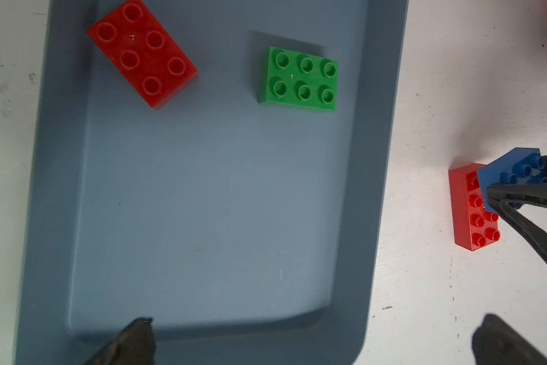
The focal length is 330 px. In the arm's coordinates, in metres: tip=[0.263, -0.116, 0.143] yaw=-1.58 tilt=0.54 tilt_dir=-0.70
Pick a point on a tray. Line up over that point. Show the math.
Tray: pixel (210, 214)
Going straight down, the gripper lands at: (245, 215)
Gap right in the image: about -0.023 m
Gap up in the image: about 0.003 m
Image right, in the arm's axes = (cos(yaw), sin(yaw)) = (cos(-1.58), sin(-1.58)) = (-0.009, -1.000)
Image up, in the arm's axes = (-sin(yaw), cos(yaw)) = (1.000, -0.009)
Move = gap right * image right + gap up * image up = -0.023 * (-0.009, -1.000) + 0.003 * (1.000, -0.009) = (0.003, 0.023) m
Goal = tip + move = (0.263, -0.116) + (0.003, 0.023) = (0.266, -0.093) m
Distance to move = sqrt(0.003^2 + 0.023^2) = 0.023 m
Lined up before the move (within 0.02 m)? 0.023 >= 0.02, so no
